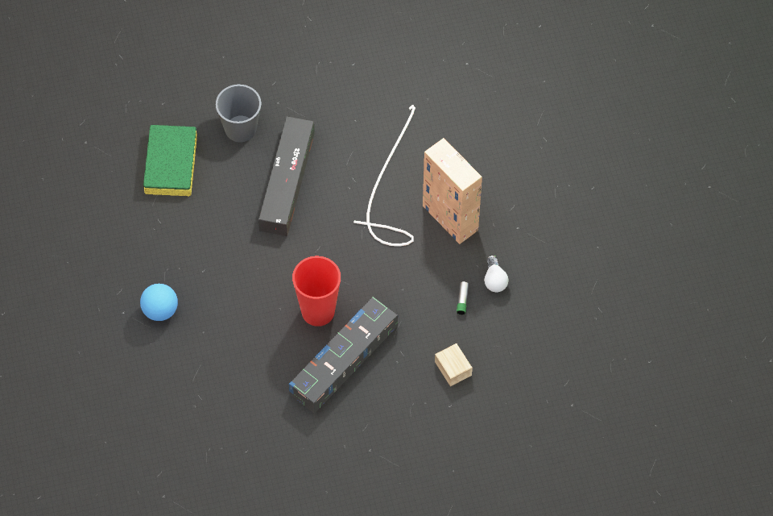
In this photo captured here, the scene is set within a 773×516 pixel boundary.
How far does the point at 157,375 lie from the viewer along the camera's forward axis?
383.6 cm

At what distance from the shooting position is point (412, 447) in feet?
12.405

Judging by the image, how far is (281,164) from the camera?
3968 mm

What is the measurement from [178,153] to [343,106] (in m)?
0.278

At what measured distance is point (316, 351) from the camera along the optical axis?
3856mm

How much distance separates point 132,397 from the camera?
3818mm

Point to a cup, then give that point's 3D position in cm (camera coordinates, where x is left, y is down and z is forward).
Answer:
[238, 111], at (23.4, -23.2, 404.1)

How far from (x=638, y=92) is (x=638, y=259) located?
0.996 ft

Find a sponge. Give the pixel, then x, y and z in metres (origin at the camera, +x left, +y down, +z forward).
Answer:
(170, 160), at (0.338, -0.152, 3.983)

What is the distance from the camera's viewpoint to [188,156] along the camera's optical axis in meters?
3.987

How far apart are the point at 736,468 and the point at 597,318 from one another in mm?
316

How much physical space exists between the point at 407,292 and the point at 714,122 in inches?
22.75

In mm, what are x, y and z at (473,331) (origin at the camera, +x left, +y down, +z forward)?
(-133, 112, 3872)

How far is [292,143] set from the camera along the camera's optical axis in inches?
156.91

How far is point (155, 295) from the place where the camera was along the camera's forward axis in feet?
12.587

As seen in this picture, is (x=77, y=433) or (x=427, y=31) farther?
(x=427, y=31)

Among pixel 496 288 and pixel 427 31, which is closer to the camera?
pixel 496 288

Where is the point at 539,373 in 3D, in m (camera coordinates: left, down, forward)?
(-0.230, 0.174, 3.839)
